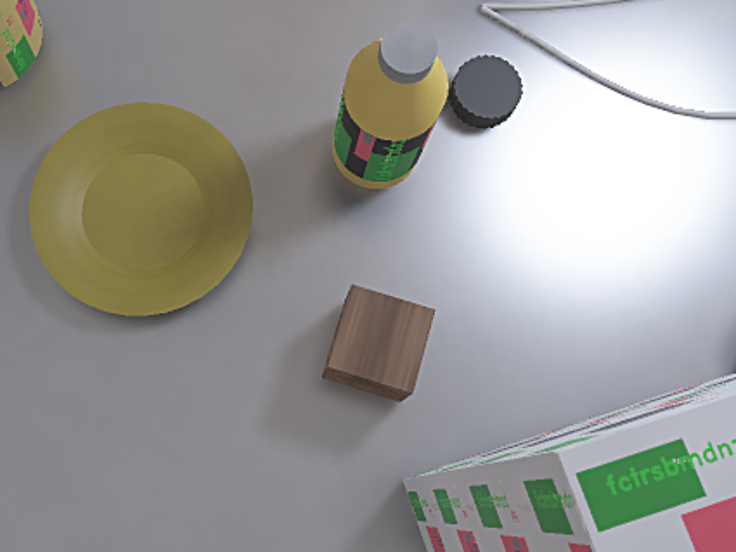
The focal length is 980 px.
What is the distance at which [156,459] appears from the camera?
59.8 cm

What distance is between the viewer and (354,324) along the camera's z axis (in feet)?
1.90

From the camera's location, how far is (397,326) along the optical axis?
581 mm

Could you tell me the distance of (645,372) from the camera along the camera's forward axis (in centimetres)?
64.5

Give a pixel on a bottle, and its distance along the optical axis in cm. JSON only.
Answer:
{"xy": [388, 106], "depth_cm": 54.0}

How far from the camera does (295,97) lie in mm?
662

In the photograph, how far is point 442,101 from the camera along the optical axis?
0.56 meters

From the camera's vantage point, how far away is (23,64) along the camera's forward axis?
0.63 metres

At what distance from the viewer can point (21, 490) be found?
0.58 metres
